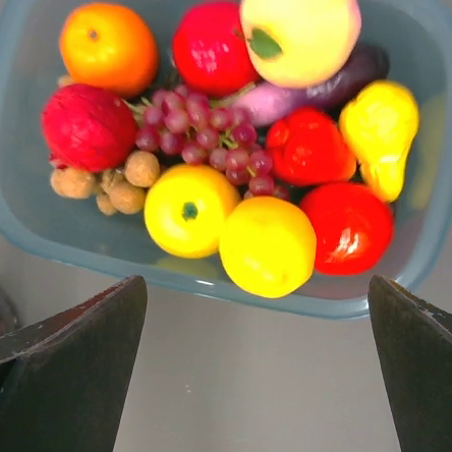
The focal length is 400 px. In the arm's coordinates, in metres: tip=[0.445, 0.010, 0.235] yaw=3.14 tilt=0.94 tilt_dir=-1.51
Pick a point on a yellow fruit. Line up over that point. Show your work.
Yellow fruit: pixel (268, 243)
Going straight down, the gripper lands at: (272, 271)
Gap right in the picture ≈ -0.003 m
Gap up in the picture ≈ 0.018 m
Picture right, in the arm's axes = (cos(yaw), sin(yaw)) = (cos(3.14), sin(3.14)) = (-1.000, 0.002)
Picture up, in the arm's axes = (-sin(yaw), cos(yaw)) = (-0.002, -1.000)
Move = gap right · picture right + gap up · picture up = -0.003 · (-1.000, 0.002) + 0.018 · (-0.002, -1.000) = (0.003, -0.018) m
Goal = tip + move = (0.445, 0.010) + (0.003, -0.018) = (0.448, -0.008) m
Length of the move = √(0.003² + (-0.018)²) = 0.018 m
Lined up before the move (within 0.02 m)? 0.018 < 0.02, so yes
